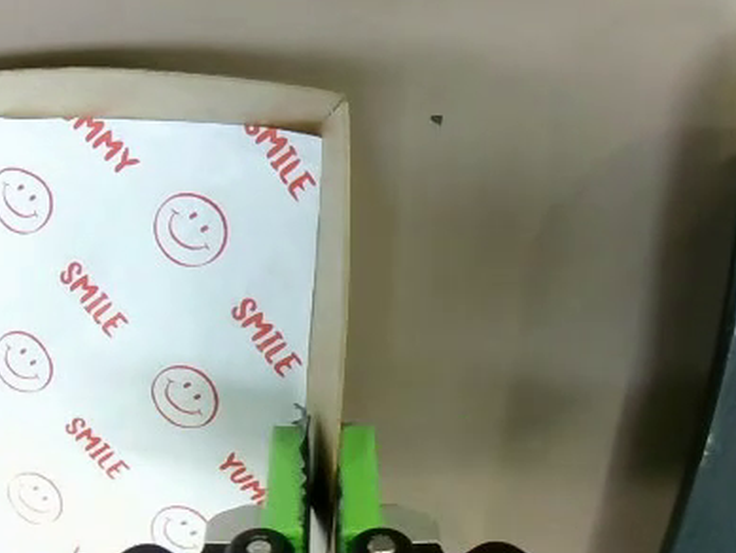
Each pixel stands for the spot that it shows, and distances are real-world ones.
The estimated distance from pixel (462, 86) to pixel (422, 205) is 28 mm.
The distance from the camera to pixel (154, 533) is 178 mm.
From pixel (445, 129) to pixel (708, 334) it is 84 mm.
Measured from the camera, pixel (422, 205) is 153 mm away.
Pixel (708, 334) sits 159 mm from the camera.
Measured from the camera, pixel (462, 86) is 146 mm away.
